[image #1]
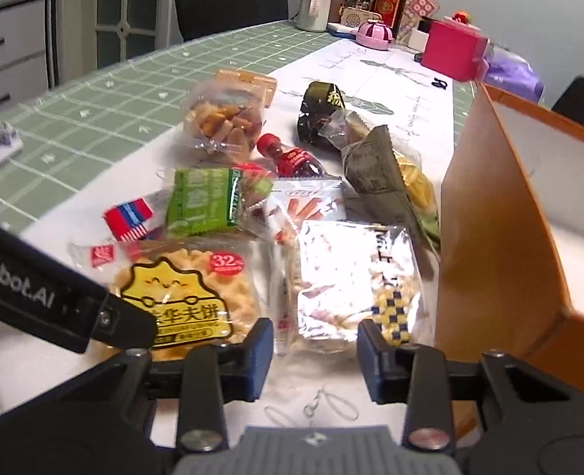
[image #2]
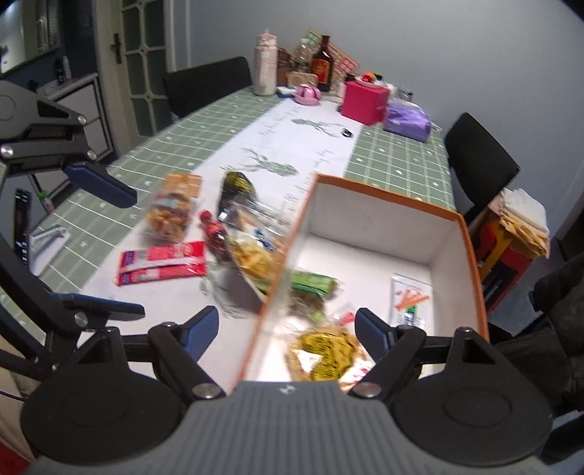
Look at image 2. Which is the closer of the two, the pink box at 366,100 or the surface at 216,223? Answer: the surface at 216,223
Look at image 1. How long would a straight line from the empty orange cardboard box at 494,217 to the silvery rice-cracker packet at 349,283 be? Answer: 8.6cm
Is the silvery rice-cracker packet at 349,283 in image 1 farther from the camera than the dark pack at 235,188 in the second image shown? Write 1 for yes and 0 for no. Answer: 0
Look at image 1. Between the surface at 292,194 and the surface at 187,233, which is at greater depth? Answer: the surface at 292,194
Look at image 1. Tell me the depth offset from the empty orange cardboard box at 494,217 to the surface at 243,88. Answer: 15.8cm
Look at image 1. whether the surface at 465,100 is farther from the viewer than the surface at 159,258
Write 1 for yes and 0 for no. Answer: 1
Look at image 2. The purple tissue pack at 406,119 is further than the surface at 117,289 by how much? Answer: 38.4cm
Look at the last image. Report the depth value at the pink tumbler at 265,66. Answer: 80.4cm
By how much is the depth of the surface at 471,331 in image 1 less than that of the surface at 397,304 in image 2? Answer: 17.9cm
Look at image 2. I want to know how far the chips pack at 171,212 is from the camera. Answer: 36.8cm
